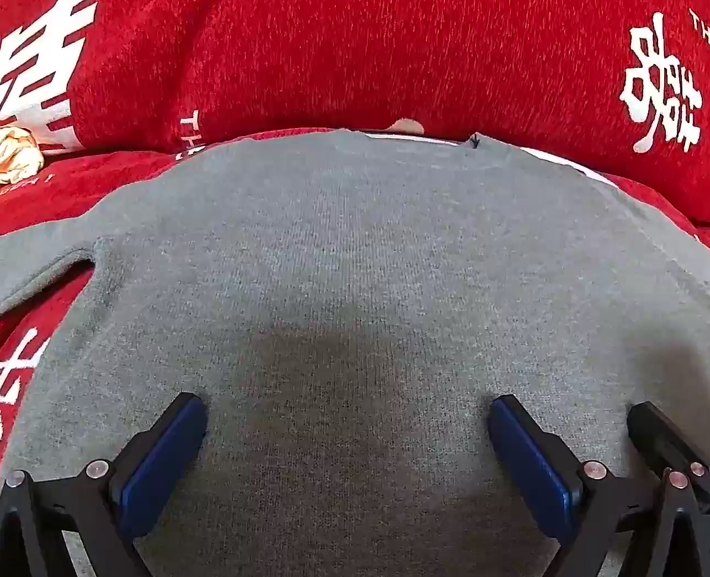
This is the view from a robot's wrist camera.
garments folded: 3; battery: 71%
Question: Which would the camera see as farther away: the spot at pixel x=241, y=77 or the spot at pixel x=412, y=564?
Answer: spot at pixel x=241, y=77

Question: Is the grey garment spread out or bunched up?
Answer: Spread out flat

Question: From this vantage point, how far off is the spot at pixel x=276, y=510 (inches)? Digits only.
Answer: 3.4

Question: Please report the distance between the lens and the red cover at x=344, y=22. Give it in inches. Digits only.
Answer: 10.0

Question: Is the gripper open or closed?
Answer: Open

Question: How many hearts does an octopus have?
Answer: An octopus has three hearts.

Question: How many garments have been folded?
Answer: 3 garments have been folded.

Question: Can you tell me which is farther away, the spot at pixel x=319, y=11 or the spot at pixel x=536, y=506?
Answer: spot at pixel x=319, y=11

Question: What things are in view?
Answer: Grey knit garment, red fabric with white characters, crumpled orange-cream item, black and blue gripper fingers

